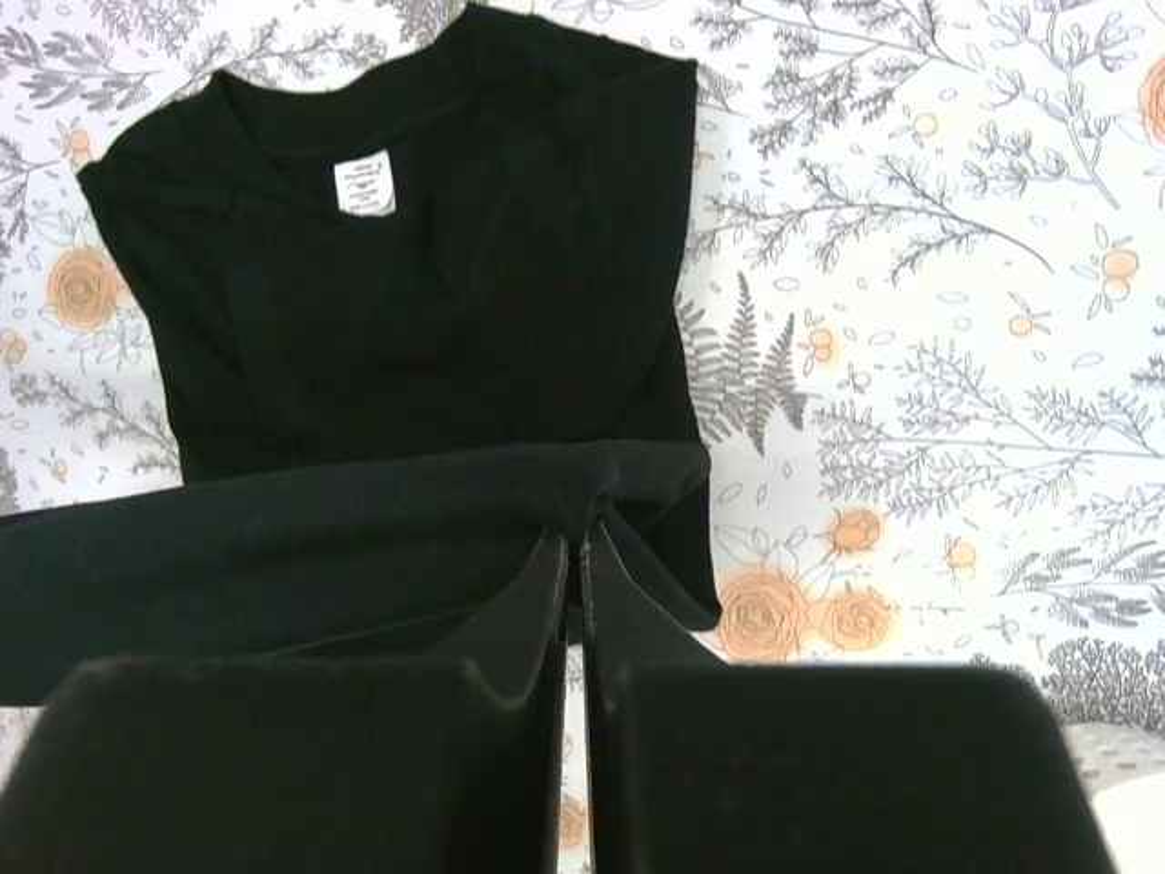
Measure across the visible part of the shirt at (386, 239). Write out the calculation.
Actual size ≈ 26.5 cm
Opposite edges: (116, 260), (688, 216)
Size in the image = √((688 − 116)² + (260 − 216)²) = 574 px
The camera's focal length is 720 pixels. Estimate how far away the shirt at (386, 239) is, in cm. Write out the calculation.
Distance = focal length × actual size ÷ size in the image = 720 × 26.5 ÷ 574 = 33.2 cm
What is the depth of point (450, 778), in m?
0.036
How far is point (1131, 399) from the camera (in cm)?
28.3
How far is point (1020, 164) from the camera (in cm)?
28.1
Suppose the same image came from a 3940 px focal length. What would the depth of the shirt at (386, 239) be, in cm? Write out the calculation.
Distance = focal length × actual size ÷ size in the image = 3940 × 26.5 ÷ 574 = 181.9 cm
